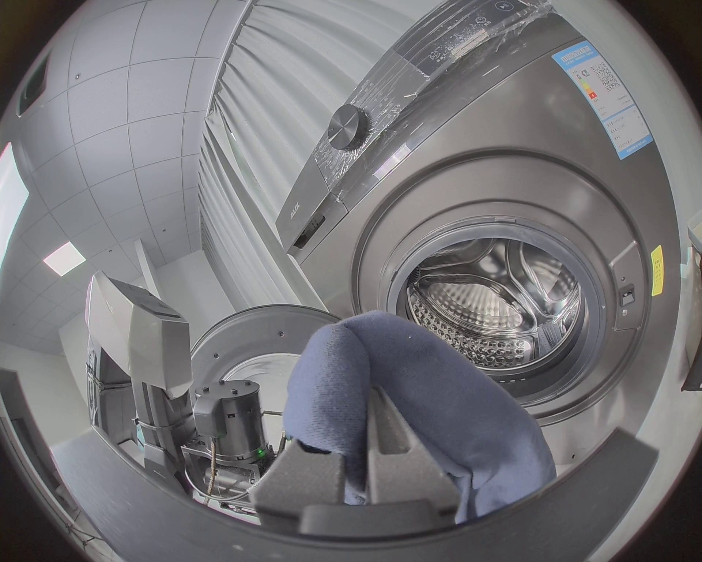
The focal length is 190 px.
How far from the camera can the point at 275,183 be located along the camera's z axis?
1140 millimetres

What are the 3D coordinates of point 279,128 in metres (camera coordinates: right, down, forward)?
(-0.435, -0.921, 0.919)

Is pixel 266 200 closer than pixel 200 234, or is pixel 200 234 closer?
pixel 266 200

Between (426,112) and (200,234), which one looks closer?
(426,112)

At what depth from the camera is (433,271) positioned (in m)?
0.544

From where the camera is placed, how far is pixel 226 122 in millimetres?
1243

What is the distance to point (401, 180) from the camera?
199 millimetres

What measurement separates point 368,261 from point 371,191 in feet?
0.365

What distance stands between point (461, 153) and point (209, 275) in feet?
14.854

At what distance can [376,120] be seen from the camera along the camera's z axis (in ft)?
0.573

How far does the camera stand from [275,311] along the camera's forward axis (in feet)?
1.036

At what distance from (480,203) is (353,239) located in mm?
179

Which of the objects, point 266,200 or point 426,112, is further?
point 266,200

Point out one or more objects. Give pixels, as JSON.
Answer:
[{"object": "blue garment", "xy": [439, 387]}]

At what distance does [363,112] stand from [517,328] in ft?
2.037

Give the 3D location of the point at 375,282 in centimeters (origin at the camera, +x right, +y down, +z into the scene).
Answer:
(4.0, 0.3, 31.4)

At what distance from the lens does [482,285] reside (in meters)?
0.453

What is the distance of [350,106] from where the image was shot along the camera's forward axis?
177mm
